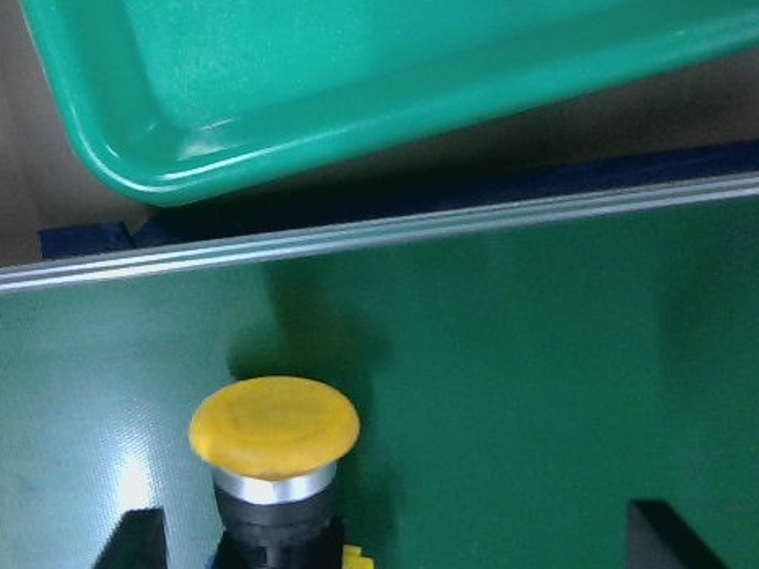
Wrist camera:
longest extent of the yellow button seen at (272, 428): 4 cm.
